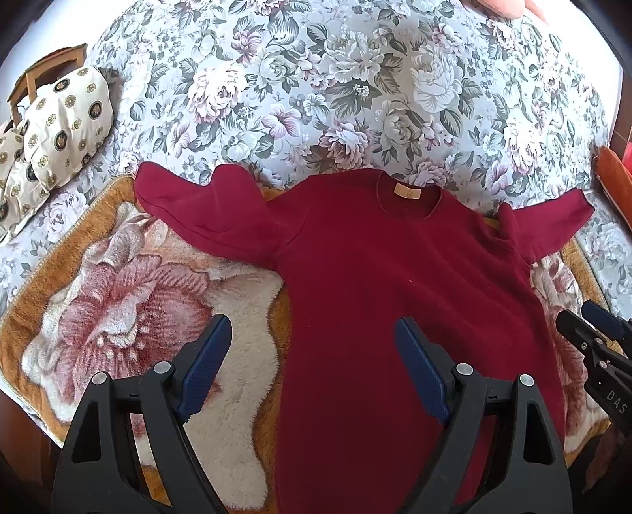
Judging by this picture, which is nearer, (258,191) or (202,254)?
(202,254)

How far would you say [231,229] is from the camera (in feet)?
0.948

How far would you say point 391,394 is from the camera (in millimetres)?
176

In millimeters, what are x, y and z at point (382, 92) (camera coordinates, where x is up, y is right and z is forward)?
(272, 113, 319)

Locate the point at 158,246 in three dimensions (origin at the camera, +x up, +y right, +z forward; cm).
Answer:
(1.8, -22.6, 30.5)

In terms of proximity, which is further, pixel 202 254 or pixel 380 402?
pixel 202 254

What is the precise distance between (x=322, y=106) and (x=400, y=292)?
306 mm

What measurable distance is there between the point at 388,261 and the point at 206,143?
14.18 inches

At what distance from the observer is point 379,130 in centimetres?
34.2

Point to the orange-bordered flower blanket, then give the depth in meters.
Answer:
(119, 316), 0.202 meters

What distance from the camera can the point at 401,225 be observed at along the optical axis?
33.2 centimetres

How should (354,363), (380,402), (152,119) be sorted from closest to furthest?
(380,402), (354,363), (152,119)

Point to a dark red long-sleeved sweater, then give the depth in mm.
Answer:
[379, 277], 252 mm

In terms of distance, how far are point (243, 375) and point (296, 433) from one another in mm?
69

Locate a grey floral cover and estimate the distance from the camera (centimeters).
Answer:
(335, 99), 33.2 centimeters

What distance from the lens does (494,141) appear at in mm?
322

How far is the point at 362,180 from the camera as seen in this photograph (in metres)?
0.375

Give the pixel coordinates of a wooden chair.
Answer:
[47, 67]

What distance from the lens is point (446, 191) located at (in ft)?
1.216

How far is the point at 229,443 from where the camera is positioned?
0.493 ft

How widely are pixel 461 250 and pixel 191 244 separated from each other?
37.0cm
